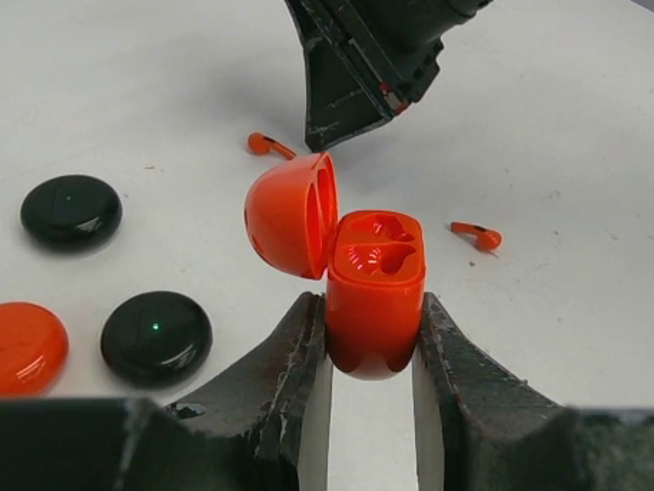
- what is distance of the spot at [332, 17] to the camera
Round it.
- ~29 cm
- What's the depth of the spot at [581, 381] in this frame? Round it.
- ~29 cm
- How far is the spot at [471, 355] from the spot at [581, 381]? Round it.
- ~23 cm
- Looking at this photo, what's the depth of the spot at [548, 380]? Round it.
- ~29 cm
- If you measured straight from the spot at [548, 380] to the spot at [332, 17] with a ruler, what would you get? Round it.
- ~22 cm
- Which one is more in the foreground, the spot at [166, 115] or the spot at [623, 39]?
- The spot at [166, 115]
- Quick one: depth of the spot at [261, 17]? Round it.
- ~50 cm
